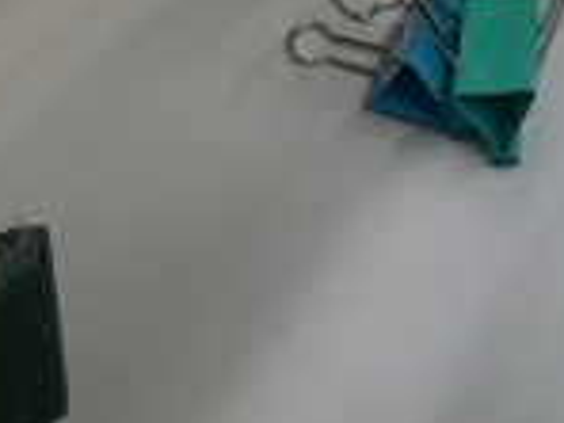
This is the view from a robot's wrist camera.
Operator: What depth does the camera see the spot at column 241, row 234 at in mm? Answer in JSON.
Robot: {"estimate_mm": 194}
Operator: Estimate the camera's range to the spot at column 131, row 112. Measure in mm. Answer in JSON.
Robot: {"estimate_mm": 216}
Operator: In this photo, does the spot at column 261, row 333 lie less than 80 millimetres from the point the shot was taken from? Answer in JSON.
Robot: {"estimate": false}
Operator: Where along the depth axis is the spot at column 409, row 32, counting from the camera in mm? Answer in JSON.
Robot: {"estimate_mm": 214}
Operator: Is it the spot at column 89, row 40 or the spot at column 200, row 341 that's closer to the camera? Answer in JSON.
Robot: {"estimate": "spot at column 200, row 341"}
